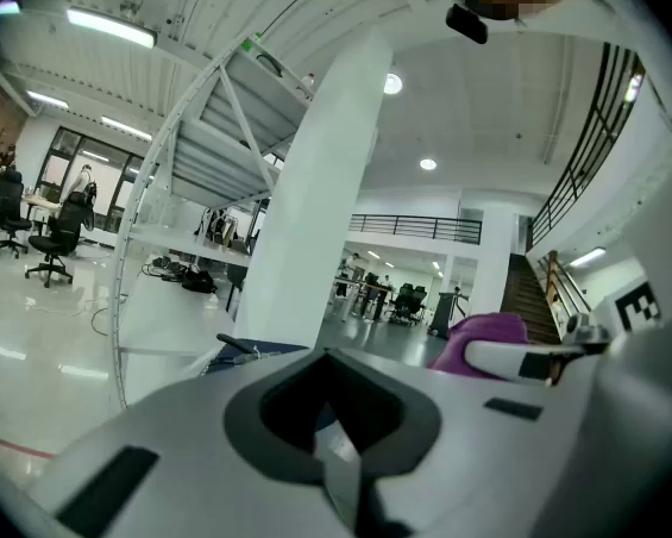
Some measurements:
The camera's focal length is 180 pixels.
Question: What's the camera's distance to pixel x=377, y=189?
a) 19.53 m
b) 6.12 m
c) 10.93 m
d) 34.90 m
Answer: b)

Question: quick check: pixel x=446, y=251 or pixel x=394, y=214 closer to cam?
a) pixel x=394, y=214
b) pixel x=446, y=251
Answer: b)

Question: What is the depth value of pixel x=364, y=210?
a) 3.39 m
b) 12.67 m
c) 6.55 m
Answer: c)

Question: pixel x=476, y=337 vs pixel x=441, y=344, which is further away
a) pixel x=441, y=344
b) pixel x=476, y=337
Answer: a)

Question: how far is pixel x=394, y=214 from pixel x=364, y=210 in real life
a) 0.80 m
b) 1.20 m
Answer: b)

